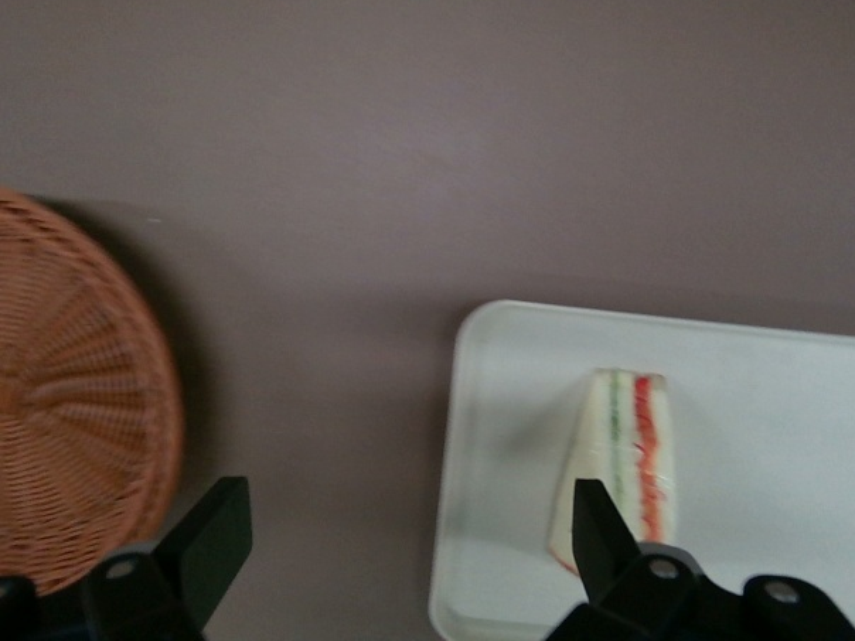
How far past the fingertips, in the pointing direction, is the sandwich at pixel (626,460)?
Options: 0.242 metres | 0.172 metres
0.172 metres
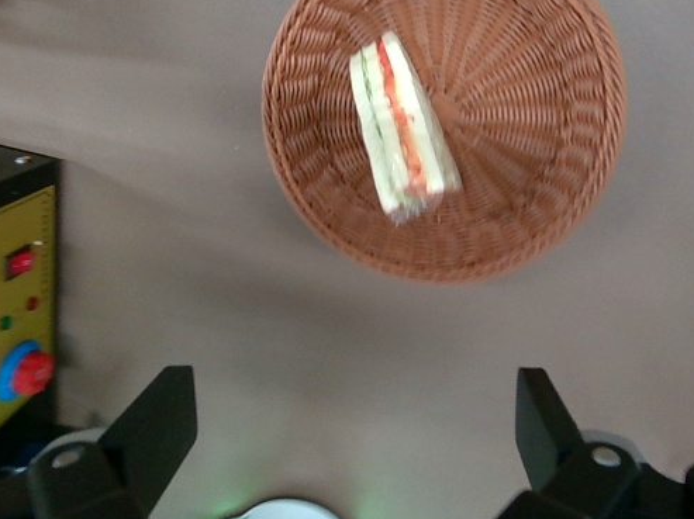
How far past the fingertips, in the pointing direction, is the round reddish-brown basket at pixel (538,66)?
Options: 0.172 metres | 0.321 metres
0.321 metres
